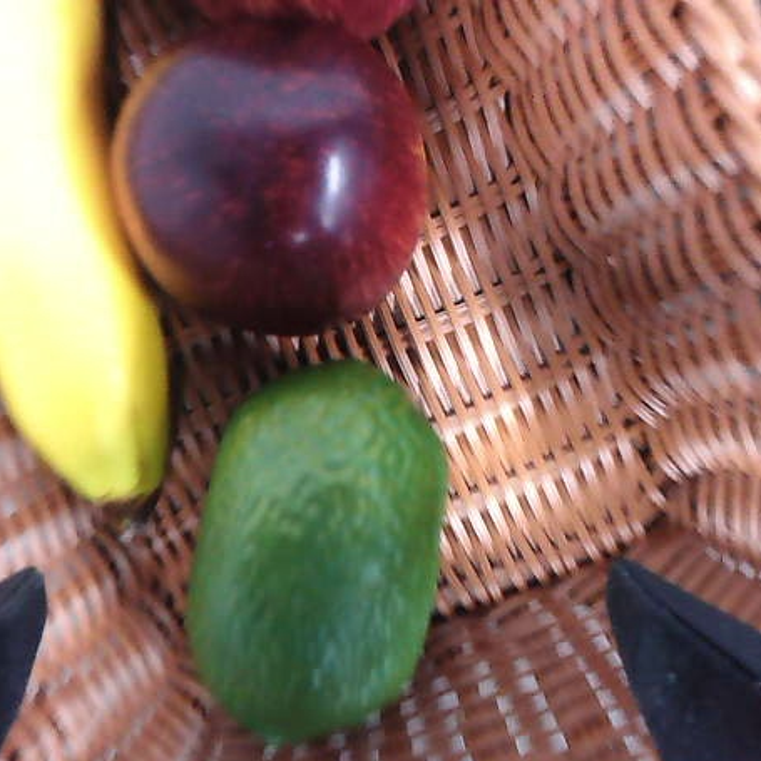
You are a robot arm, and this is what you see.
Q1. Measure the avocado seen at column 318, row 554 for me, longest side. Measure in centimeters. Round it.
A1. 8 cm.

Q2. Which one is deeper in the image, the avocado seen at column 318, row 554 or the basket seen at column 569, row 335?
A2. The basket.

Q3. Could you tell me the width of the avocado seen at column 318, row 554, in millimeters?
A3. 51 mm.

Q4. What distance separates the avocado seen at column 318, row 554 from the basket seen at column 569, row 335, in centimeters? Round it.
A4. 9 cm.

